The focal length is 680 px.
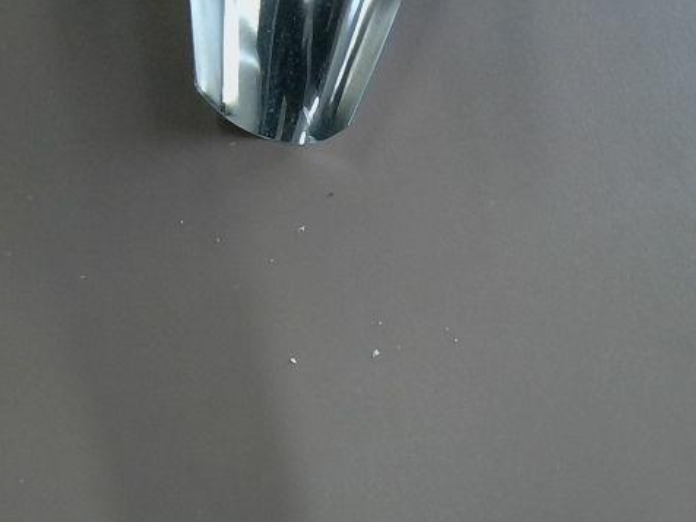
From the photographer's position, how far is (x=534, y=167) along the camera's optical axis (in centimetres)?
30.9

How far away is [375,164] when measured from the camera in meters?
0.312

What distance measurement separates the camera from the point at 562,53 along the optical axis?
30.4cm

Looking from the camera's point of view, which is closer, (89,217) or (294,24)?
(294,24)

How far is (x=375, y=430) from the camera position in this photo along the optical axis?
32.3 centimetres

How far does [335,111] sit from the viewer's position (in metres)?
0.294

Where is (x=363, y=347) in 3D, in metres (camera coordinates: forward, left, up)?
(0.319, -0.007, -0.041)

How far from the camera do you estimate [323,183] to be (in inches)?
12.34

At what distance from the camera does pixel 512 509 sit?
324 mm

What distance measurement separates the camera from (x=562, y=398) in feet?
1.043

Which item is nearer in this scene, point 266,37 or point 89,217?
point 266,37

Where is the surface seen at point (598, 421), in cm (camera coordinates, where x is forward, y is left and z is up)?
(31.8, -11.9, -7.7)

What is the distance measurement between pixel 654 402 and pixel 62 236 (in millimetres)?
290

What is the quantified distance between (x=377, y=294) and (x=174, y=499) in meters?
0.142

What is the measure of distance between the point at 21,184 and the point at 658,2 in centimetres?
30.2

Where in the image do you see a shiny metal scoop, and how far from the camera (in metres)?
(300, 24), 0.288 metres

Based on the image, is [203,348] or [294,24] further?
[203,348]
